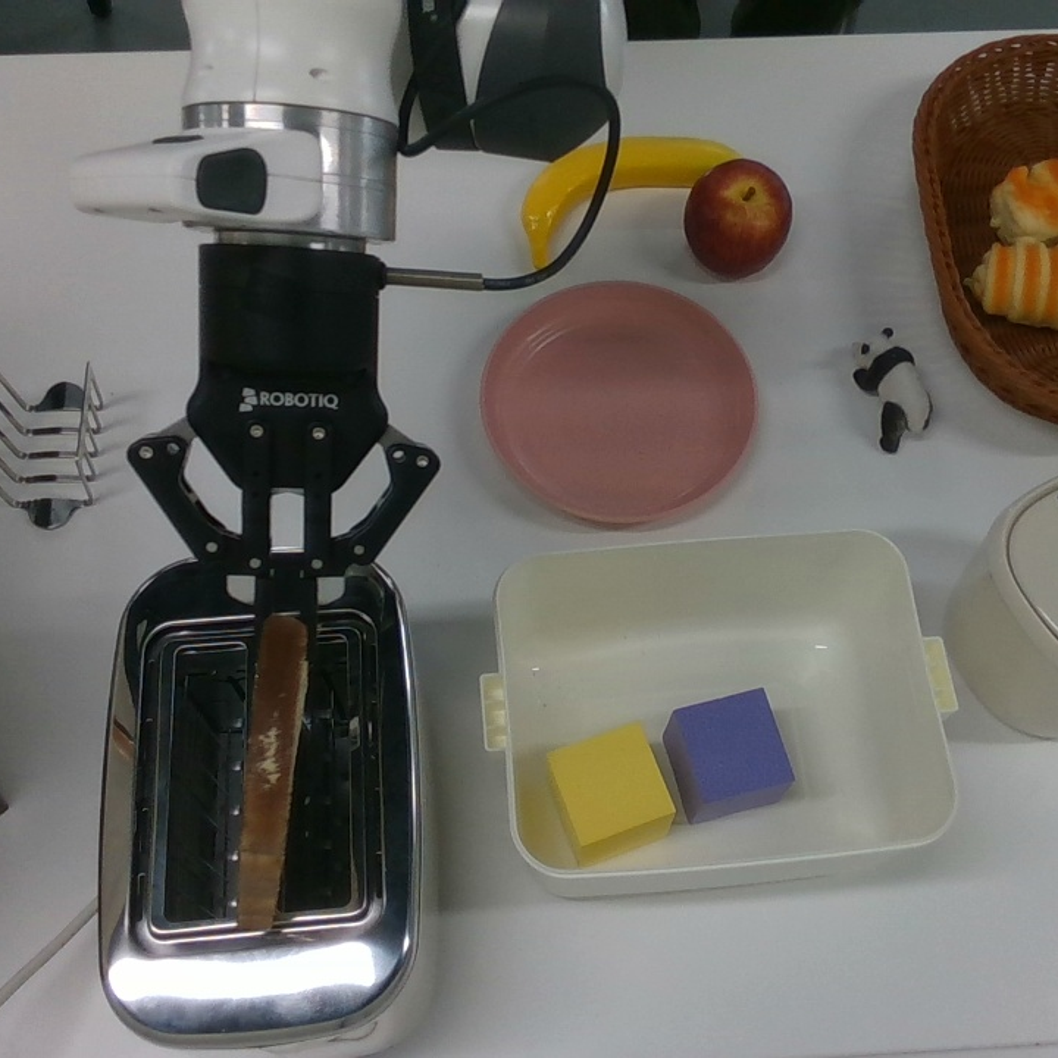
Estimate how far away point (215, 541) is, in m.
0.557
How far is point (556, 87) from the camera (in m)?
0.584
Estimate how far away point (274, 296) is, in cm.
52.4
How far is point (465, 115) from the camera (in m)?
0.602
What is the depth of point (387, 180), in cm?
54.2
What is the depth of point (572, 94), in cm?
59.2
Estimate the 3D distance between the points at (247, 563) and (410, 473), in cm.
7.9
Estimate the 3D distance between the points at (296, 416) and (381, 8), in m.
0.169
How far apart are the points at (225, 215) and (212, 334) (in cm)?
4.9
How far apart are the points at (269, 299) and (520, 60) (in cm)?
16.1
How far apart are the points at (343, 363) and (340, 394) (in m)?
0.023
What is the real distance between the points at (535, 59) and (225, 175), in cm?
16.4
